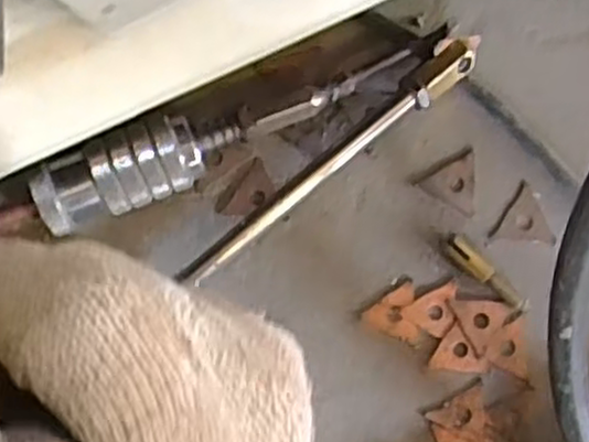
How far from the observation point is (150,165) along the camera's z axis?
47.9cm

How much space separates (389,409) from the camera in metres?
0.497

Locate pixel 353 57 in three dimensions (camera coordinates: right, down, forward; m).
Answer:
(0.038, -0.102, 0.531)

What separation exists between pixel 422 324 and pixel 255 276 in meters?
0.109

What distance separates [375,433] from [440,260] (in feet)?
0.381

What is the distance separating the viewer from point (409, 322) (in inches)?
19.89

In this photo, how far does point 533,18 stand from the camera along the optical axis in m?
0.536

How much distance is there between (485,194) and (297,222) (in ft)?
0.399

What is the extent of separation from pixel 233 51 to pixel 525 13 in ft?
1.040

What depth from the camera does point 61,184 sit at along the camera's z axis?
1.568 ft

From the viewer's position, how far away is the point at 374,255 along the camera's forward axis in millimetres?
515

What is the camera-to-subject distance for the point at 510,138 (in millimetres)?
525

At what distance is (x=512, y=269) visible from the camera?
51.8 cm

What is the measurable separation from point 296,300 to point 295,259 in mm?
26

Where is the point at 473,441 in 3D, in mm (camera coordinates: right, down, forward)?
(112, 137, 495)

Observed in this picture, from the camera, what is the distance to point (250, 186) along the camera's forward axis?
1.698ft

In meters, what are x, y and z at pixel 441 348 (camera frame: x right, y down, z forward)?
(0.092, 0.080, 0.503)
